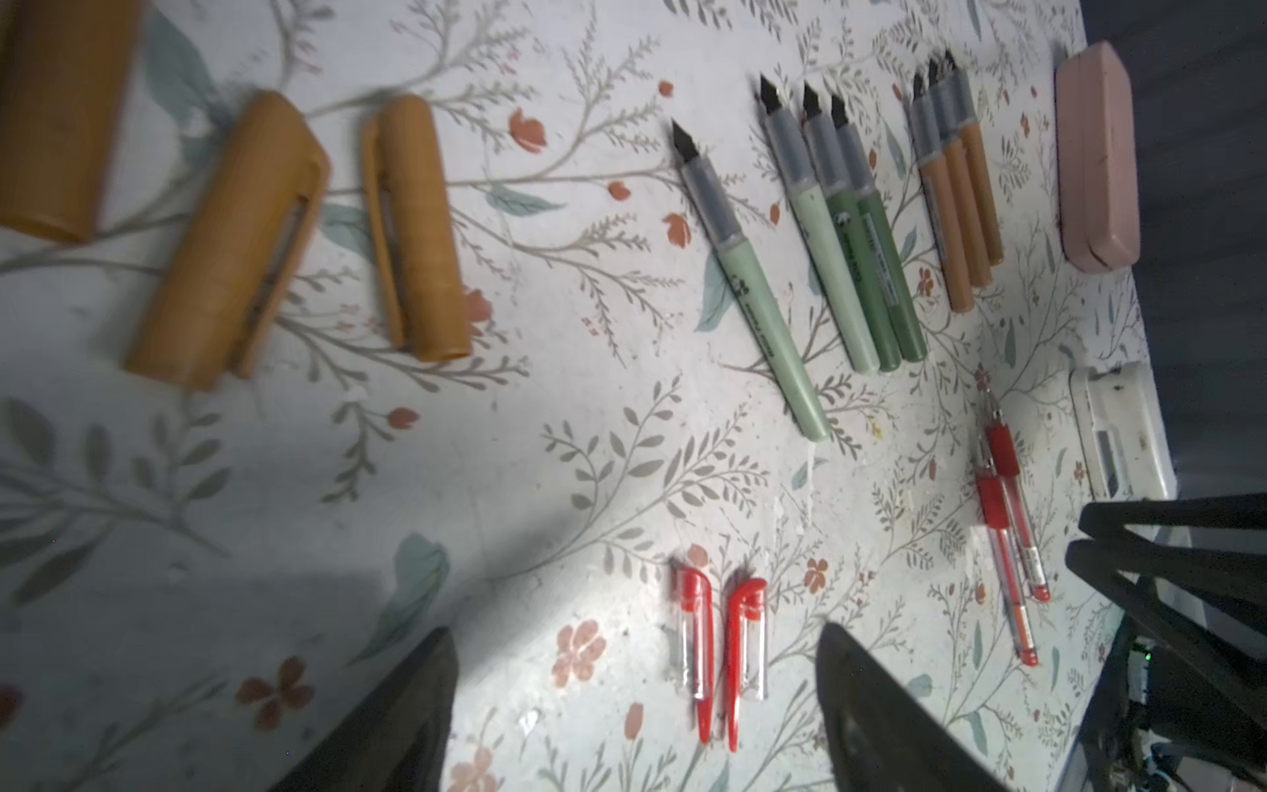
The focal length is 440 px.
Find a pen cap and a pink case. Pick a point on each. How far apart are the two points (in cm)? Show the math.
Pen cap: at (195, 339), depth ≈ 8.0 cm
Pink case: at (1093, 84), depth ≈ 34.8 cm
Offset in the image plane ≈ 49.2 cm
Depth offset = 34.8 - 8.0 = 26.8 cm
Distance = √(offset in the image plane² + depth offset²) = √(49.2² + 26.8²) = 56.0 cm
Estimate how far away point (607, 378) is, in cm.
13.5
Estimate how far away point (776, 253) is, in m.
0.179
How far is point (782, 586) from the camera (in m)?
0.168
